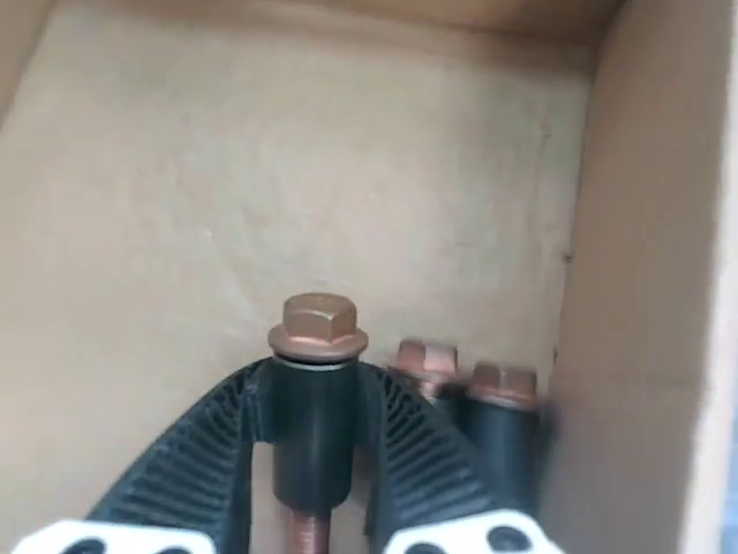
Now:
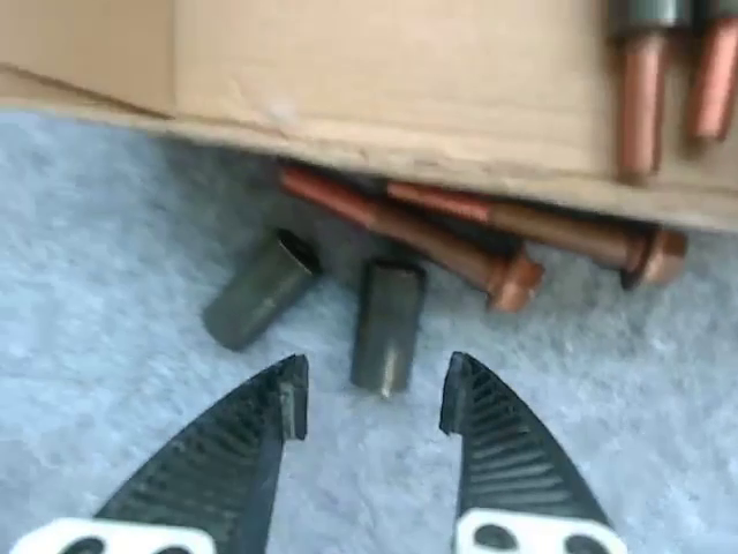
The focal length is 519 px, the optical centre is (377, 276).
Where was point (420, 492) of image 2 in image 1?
out of view
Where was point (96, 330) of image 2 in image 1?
out of view
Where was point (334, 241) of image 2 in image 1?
out of view
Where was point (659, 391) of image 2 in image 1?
out of view
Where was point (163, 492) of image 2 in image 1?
on the gripper
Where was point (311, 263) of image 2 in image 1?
out of view
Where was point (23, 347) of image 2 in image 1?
out of view
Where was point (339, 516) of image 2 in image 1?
out of view
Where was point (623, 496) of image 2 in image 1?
out of view
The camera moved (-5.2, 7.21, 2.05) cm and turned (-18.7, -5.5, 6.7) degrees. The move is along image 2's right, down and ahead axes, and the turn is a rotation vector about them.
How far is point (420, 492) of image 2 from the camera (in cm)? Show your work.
Match in image 1: out of view, so can't triangulate
Depth ~ 15.8 cm
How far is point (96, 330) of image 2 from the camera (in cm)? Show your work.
Match in image 1: out of view, so can't triangulate
Depth ~ 17.6 cm
